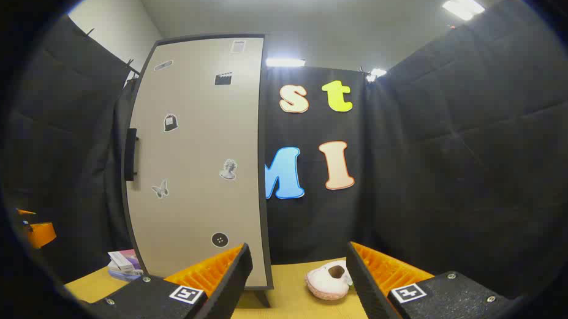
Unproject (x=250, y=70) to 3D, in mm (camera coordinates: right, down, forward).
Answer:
(-90, -257, 453)

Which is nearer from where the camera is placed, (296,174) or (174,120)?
(174,120)

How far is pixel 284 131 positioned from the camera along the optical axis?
1.228m

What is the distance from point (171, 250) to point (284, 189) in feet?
2.657

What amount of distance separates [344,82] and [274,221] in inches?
46.93

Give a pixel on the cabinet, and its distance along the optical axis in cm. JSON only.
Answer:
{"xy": [196, 160], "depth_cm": 41.8}

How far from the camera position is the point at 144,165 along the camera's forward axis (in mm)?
398

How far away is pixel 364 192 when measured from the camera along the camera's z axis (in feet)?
3.212

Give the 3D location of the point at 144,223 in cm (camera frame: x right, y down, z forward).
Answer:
(-35.5, 18.1, 38.0)

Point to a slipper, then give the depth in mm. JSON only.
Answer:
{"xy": [328, 281], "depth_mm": 448}

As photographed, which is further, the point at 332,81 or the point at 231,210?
the point at 332,81

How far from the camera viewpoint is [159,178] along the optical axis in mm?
401

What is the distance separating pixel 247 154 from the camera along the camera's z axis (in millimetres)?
432

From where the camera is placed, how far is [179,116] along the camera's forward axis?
42.2cm

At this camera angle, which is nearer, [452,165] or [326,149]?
[452,165]

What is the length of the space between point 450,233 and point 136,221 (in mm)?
958

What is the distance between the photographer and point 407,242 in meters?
0.623

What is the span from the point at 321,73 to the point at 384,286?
4.885 feet

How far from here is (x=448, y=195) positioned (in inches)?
19.27
